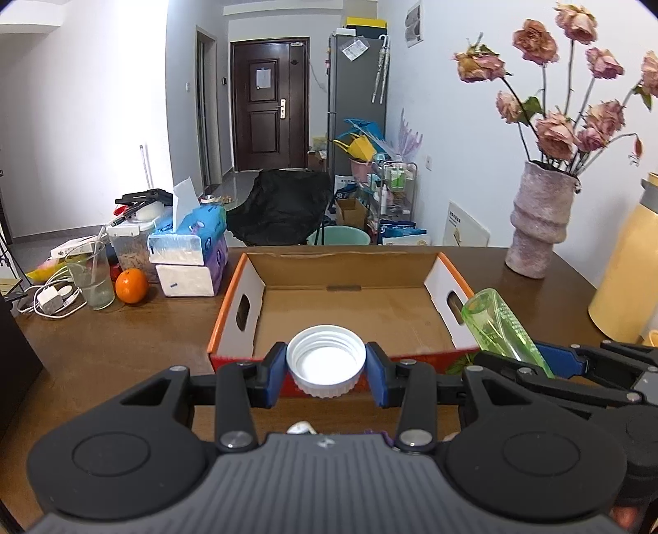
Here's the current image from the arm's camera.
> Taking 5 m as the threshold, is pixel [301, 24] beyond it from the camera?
No.
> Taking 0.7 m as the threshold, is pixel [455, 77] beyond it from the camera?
Yes.
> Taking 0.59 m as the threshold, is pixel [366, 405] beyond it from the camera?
No.
